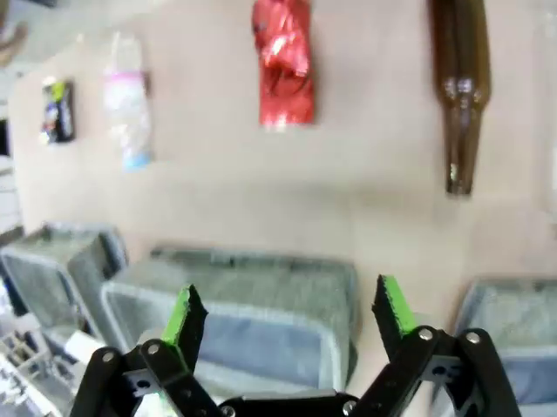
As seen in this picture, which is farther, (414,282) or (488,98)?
(414,282)

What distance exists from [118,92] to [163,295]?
238mm

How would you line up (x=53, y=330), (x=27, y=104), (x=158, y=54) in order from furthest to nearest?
(x=53, y=330), (x=27, y=104), (x=158, y=54)

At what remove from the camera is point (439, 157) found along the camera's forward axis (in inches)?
10.61

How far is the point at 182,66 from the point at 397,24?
0.241m

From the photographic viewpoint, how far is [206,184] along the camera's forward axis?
37.0 centimetres

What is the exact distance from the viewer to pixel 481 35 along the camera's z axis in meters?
0.189

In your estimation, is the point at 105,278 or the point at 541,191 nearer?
the point at 541,191

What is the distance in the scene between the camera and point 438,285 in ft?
0.981

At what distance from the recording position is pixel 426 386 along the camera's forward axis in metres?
0.338

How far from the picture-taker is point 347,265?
32.9 centimetres

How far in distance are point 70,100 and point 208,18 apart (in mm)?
282

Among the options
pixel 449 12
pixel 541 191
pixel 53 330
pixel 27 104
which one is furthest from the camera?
pixel 53 330

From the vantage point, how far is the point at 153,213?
414 mm

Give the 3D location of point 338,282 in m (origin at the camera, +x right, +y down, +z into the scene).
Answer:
(0.059, 0.072, 0.301)

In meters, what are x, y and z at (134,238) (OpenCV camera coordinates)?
(-0.215, 0.044, 0.441)

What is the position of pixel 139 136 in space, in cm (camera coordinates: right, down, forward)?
(-17.3, -9.1, 36.4)

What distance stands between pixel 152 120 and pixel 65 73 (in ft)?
0.769

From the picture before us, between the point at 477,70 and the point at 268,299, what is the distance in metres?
0.264

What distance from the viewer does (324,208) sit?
1.064 ft

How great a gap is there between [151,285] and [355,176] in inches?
9.46

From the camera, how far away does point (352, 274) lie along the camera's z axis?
32.6cm

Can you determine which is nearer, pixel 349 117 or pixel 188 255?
pixel 349 117
